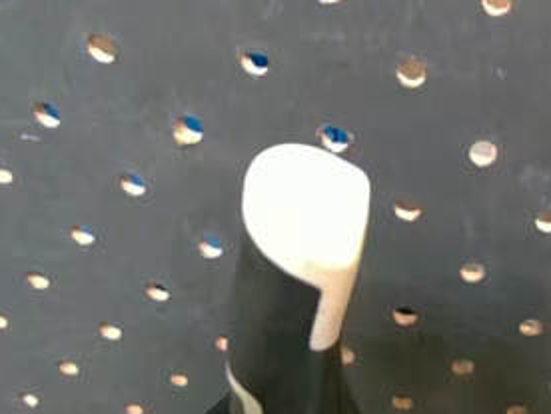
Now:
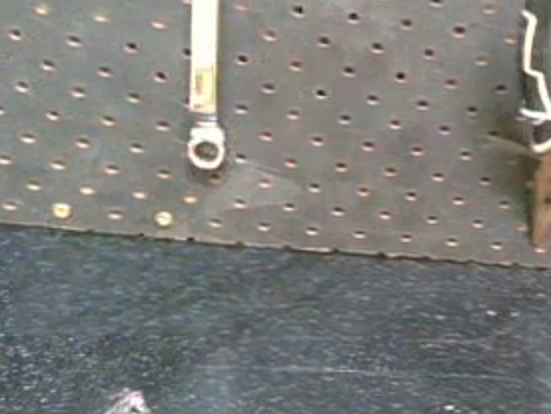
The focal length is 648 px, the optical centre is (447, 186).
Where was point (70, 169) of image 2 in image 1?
out of view
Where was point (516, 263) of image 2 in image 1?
out of view
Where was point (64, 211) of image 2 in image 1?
out of view
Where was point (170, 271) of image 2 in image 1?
out of view
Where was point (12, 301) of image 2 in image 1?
out of view
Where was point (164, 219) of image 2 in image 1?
out of view
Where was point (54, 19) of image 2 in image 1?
out of view
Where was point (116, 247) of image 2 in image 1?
out of view
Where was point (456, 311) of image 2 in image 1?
out of view
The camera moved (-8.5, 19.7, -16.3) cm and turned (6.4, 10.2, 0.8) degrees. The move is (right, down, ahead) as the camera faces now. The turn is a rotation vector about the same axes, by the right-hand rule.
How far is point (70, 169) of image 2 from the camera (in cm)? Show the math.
Match in image 1: out of view, so can't triangulate
Estimated depth: about 34.1 cm
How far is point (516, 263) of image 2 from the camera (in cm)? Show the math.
Match in image 1: out of view, so can't triangulate
Estimated depth: about 38.9 cm
